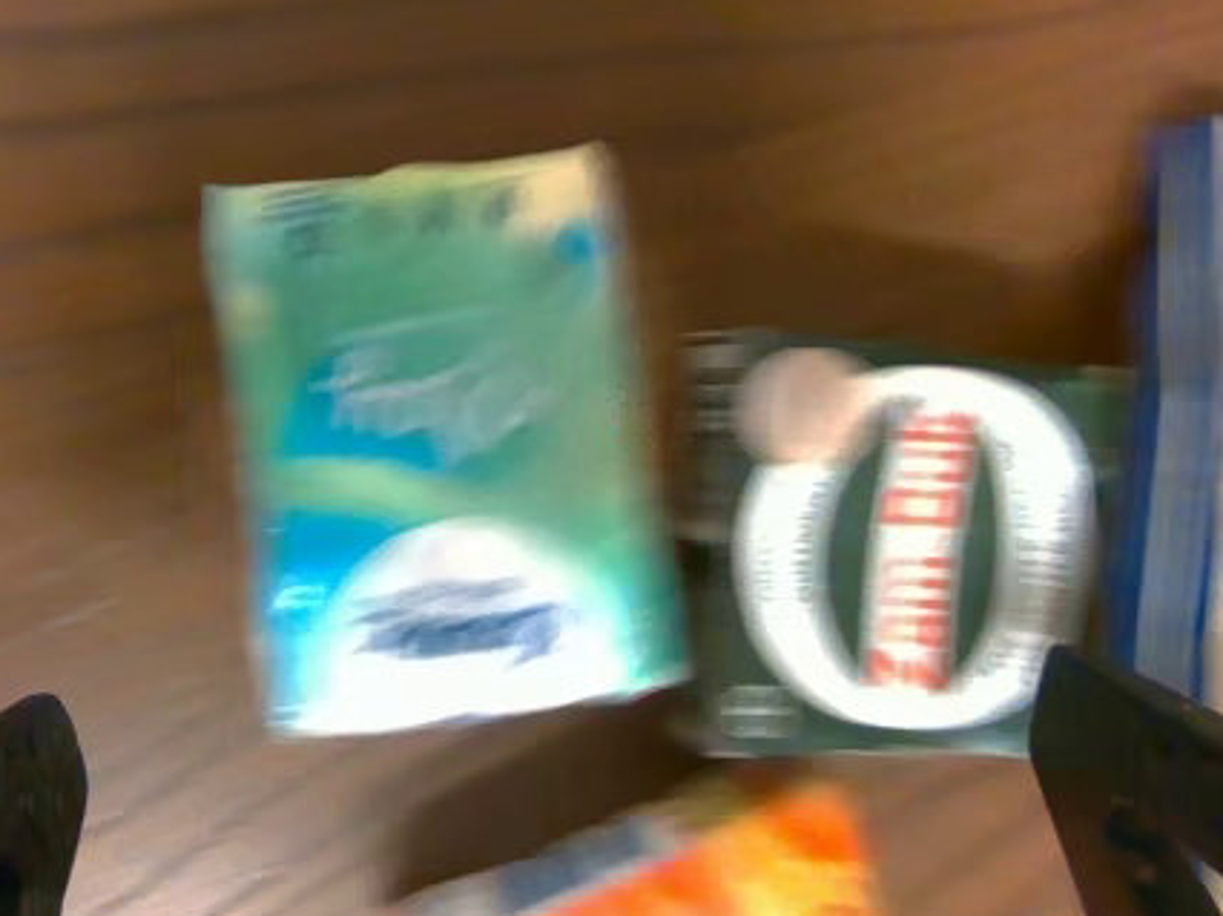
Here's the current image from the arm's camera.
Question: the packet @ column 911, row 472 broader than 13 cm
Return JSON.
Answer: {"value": false}

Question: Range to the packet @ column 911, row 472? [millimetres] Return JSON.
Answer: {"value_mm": 135}

